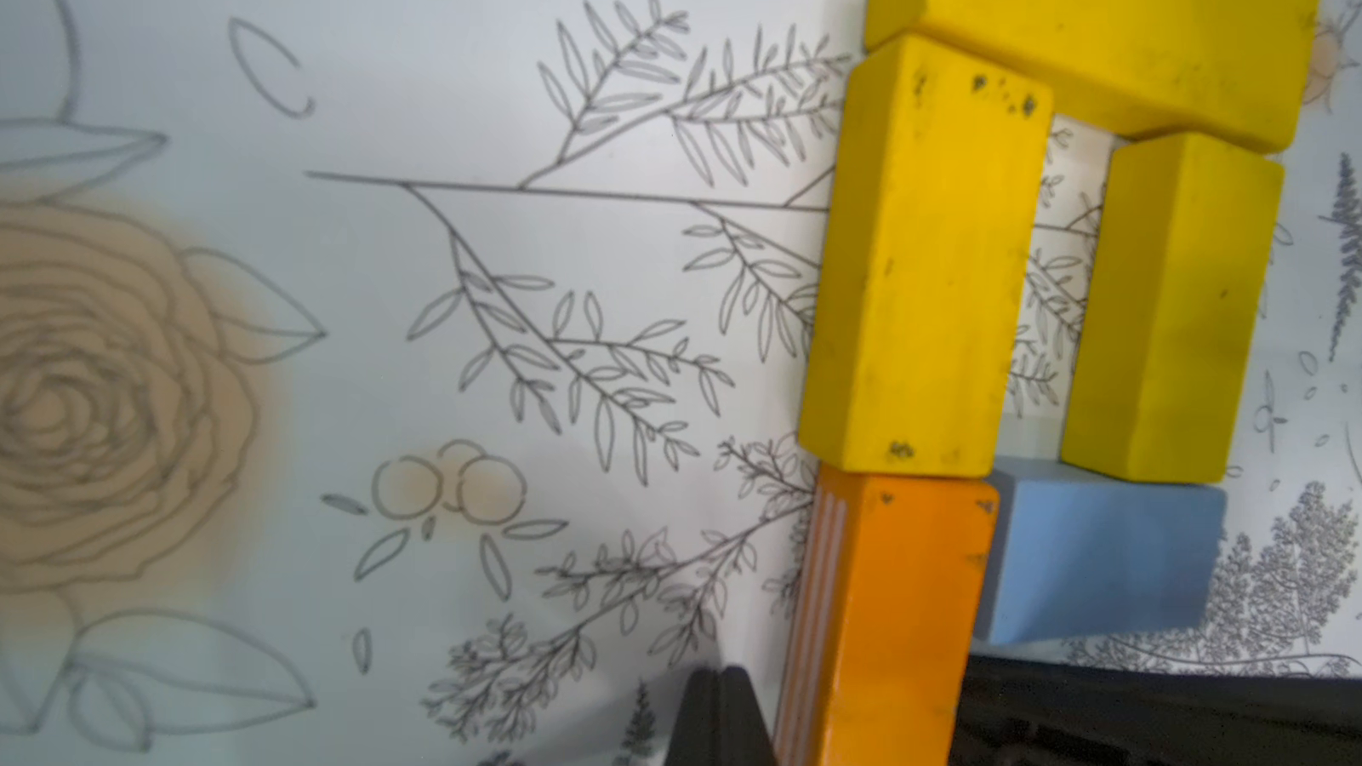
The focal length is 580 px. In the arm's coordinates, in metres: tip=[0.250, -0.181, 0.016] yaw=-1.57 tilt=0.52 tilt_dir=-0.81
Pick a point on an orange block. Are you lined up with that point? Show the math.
Orange block: pixel (885, 659)
Spot straight below the gripper: (704, 688)
Error right in the picture ~ 0.023 m
Error up in the picture ~ 0.009 m
Picture right, in the arm's axes = (cos(yaw), sin(yaw)) = (cos(-1.57), sin(-1.57)) = (0.001, -1.000)
Picture up, in the arm's axes = (-sin(yaw), cos(yaw)) = (1.000, 0.001)
Move = error right * picture right + error up * picture up = 0.023 * (0.001, -1.000) + 0.009 * (1.000, 0.001) = (0.009, -0.023) m
New position = tip + move = (0.250, -0.181) + (0.009, -0.023) = (0.259, -0.204) m
Distance to move = sqrt(0.009**2 + (-0.023)**2) = 0.025 m
Lined up (within 0.02 m)? 0.025 >= 0.02, so no
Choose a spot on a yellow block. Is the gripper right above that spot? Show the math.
Yellow block: pixel (920, 260)
Spot straight below the gripper: (704, 688)
Error right in the picture ~ 0.027 m
Error up in the picture ~ 0.066 m
Picture right, in the arm's axes = (cos(yaw), sin(yaw)) = (cos(-1.57), sin(-1.57)) = (0.001, -1.000)
Picture up, in the arm's axes = (-sin(yaw), cos(yaw)) = (1.000, 0.001)
Move = error right * picture right + error up * picture up = 0.027 * (0.001, -1.000) + 0.066 * (1.000, 0.001) = (0.066, -0.027) m
New position = tip + move = (0.250, -0.181) + (0.066, -0.027) = (0.316, -0.208) m
Distance to move = sqrt(0.066**2 + (-0.027)**2) = 0.071 m
Lined up (within 0.02 m)? 0.071 >= 0.02, so no
